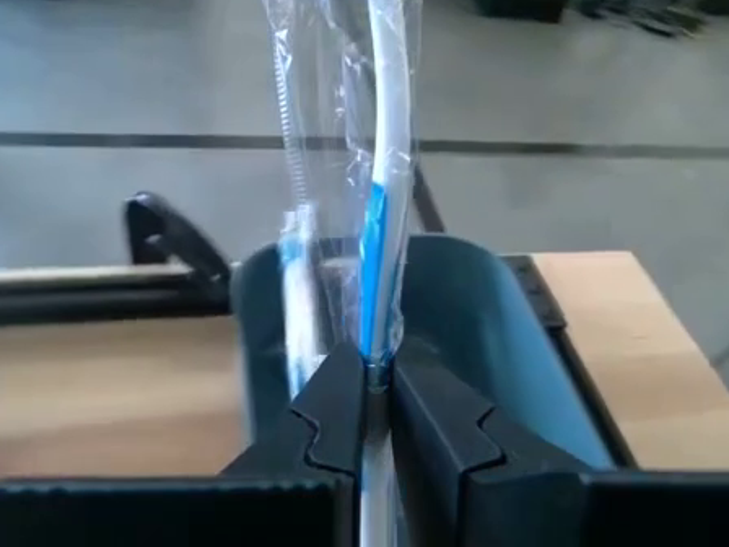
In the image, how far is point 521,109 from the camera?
8.004 feet

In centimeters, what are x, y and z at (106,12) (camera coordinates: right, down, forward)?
(-112.8, -114.1, 220.8)

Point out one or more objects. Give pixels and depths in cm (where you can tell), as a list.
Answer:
- bin (515, 326): 27.5 cm
- wrapped toothbrush (371, 173)

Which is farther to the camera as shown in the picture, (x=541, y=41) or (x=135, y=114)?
(x=541, y=41)

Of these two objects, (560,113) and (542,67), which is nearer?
(560,113)

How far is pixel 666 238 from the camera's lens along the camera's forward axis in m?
1.982

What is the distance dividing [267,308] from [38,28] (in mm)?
2392

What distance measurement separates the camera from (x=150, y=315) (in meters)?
0.307

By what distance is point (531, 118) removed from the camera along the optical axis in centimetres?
240.8

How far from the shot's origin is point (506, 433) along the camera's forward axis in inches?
2.68

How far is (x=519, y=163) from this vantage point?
2.125 meters

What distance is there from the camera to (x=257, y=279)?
255 millimetres

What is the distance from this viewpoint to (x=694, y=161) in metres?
2.408

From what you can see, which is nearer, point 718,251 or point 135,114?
point 135,114

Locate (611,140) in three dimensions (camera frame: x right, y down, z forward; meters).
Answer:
(1.088, -0.589, 2.402)

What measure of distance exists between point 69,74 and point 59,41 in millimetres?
255

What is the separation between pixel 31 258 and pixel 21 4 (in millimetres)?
1498

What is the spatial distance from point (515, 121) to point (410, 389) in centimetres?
246.6
